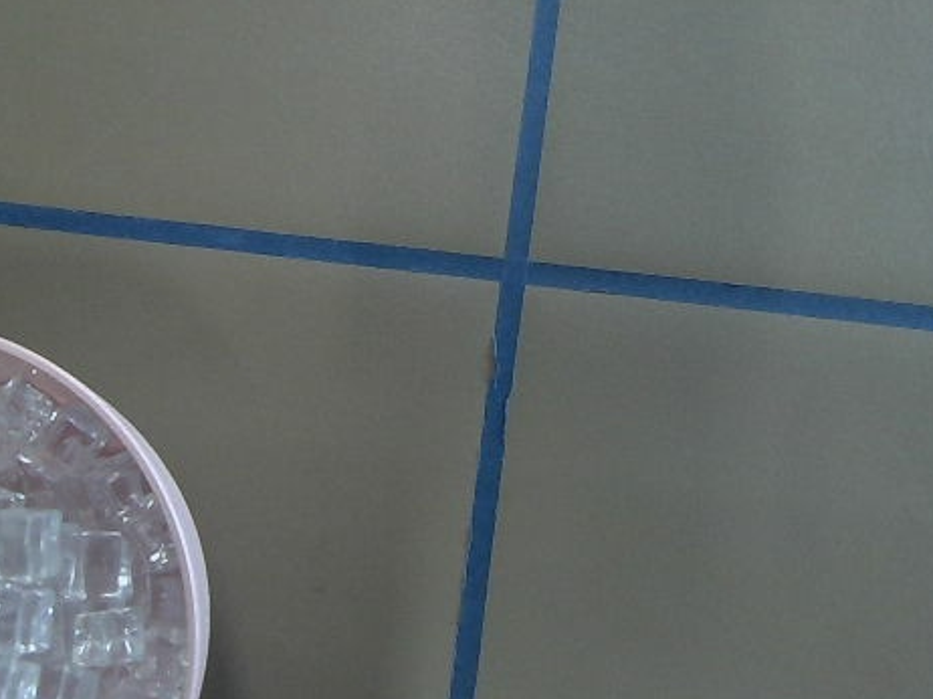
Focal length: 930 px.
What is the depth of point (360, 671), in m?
0.376
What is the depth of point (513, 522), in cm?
38.0
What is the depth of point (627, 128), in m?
0.396
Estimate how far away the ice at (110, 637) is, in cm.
32.7
